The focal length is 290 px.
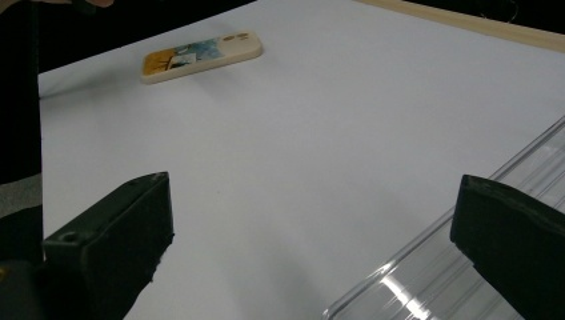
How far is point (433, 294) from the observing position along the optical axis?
0.16 m

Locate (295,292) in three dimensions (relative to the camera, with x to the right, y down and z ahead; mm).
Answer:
(8, 78, 170)

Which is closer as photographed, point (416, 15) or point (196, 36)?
point (416, 15)

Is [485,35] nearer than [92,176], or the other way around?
[92,176]

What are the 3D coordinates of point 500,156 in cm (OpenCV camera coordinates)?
(15.9, -0.2, 20.9)

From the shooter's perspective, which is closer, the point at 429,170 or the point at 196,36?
the point at 429,170

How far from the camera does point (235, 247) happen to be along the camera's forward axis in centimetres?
19.8

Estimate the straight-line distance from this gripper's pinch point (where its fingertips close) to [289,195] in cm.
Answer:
10.9

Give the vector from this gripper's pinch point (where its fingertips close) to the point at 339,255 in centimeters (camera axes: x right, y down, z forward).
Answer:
(2.7, 5.3, 6.8)

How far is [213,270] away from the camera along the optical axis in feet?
0.62

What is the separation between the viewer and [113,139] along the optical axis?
31.4cm

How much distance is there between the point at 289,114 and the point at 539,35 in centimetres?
27.8

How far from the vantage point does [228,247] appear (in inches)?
7.82

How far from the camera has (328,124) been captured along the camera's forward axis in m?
0.27

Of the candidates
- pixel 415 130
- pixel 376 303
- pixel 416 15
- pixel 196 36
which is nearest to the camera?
pixel 376 303

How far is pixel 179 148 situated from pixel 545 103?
0.32 m

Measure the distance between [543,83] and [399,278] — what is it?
231mm

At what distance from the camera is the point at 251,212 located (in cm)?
21.5

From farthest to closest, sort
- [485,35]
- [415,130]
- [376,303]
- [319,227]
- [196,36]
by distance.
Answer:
1. [196,36]
2. [485,35]
3. [415,130]
4. [319,227]
5. [376,303]

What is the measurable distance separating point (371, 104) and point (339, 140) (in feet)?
0.19

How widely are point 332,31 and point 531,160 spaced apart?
11.29 inches

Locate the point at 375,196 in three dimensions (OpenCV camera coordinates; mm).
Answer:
(66, 26, 206)

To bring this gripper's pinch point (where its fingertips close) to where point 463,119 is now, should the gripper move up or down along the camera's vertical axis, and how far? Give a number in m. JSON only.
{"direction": "up", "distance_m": 0.040}

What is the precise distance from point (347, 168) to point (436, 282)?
0.10 meters

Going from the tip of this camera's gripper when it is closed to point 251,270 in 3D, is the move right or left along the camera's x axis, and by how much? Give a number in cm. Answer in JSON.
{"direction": "left", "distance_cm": 2.8}

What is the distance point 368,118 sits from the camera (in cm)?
26.5

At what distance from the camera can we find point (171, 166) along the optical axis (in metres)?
0.27
